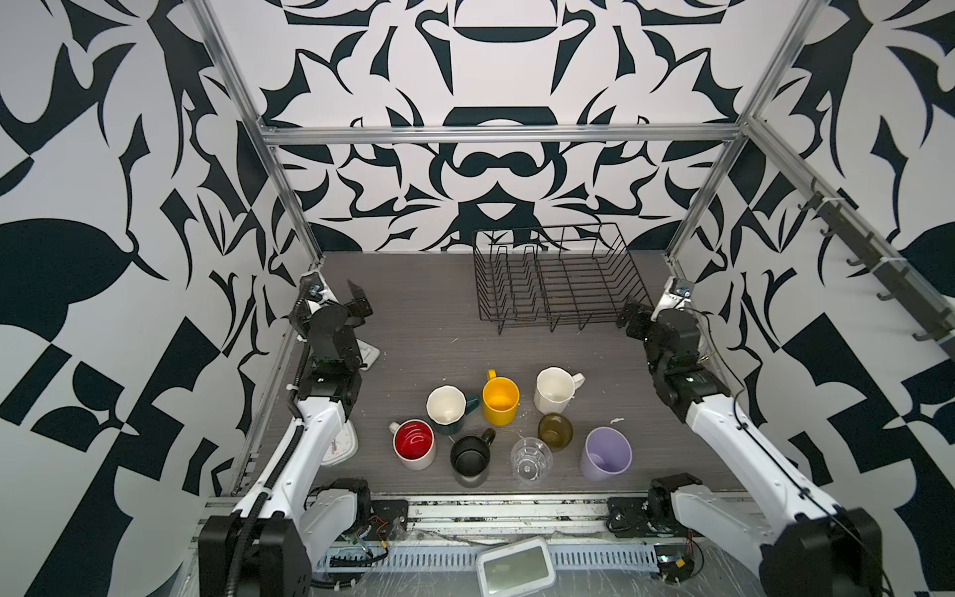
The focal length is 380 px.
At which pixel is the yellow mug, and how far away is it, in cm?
(500, 397), 90.2 cm
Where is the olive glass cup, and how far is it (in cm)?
(556, 431), 85.9 cm
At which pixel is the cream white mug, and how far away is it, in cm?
(555, 387), 88.8 cm
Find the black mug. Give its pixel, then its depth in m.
(470, 455), 0.827 m
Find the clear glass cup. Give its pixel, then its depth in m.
(532, 458), 0.830 m
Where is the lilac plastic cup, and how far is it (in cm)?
(603, 457), 82.9 cm
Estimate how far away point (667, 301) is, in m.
0.702
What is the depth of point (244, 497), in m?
0.428
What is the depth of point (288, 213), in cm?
111.8
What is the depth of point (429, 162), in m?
1.038
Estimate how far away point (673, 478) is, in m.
0.686
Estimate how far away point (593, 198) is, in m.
1.129
